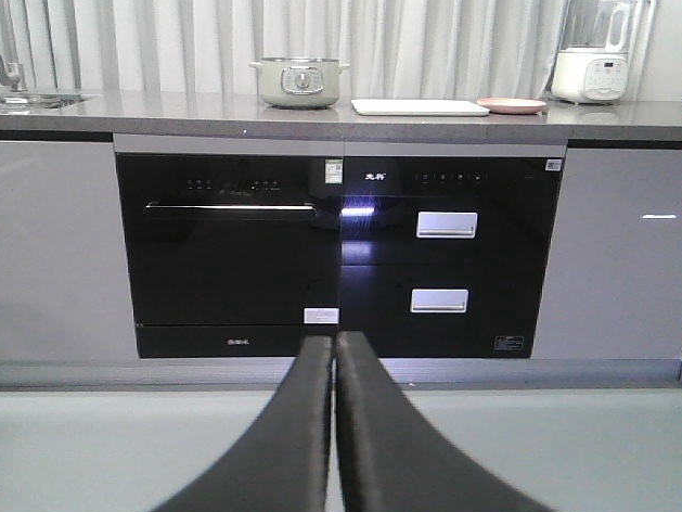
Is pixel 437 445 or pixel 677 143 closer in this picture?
pixel 437 445

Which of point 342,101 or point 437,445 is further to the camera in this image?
point 342,101

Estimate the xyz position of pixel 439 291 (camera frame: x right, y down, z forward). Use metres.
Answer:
(0.285, 0.102, 1.574)

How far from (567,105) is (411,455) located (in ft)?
6.331

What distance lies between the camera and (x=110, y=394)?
1612 mm

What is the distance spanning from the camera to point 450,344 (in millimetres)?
1649

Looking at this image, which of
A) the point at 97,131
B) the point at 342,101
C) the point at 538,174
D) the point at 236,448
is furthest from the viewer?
the point at 342,101

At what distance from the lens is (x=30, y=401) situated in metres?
1.571

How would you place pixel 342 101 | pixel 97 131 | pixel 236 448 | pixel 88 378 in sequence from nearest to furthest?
pixel 236 448
pixel 97 131
pixel 88 378
pixel 342 101

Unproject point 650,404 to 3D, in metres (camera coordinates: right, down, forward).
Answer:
(0.923, 0.442, 1.660)

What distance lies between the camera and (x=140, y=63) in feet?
6.213

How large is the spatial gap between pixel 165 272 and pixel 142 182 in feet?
0.852

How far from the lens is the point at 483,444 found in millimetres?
1476

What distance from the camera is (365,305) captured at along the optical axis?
1.580m

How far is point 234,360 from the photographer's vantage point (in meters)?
1.628

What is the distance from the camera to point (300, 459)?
7.2 centimetres

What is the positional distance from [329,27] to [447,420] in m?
1.353

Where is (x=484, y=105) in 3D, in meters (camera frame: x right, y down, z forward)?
(0.422, -0.444, 1.587)

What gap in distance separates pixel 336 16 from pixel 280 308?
1.040 metres

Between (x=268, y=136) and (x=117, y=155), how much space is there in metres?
0.387

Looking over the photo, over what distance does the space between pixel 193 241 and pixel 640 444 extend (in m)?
1.322

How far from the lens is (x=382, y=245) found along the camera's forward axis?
1.506m

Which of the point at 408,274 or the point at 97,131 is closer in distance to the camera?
the point at 97,131
